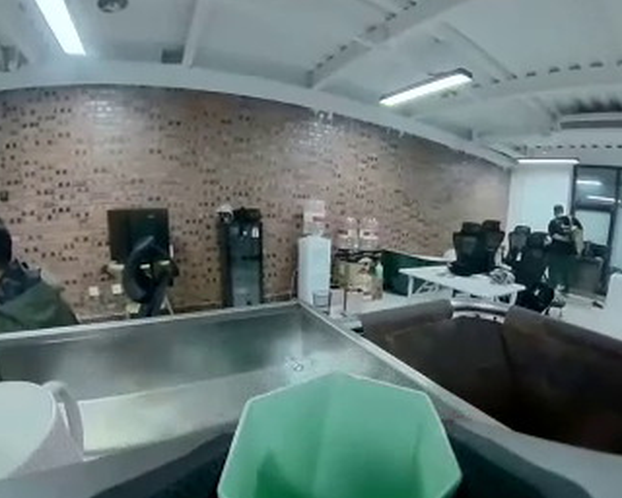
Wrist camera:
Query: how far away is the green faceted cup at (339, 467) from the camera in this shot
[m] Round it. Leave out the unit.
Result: 0.09
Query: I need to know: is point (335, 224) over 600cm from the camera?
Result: No.
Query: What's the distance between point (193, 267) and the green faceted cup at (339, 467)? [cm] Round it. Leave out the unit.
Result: 327
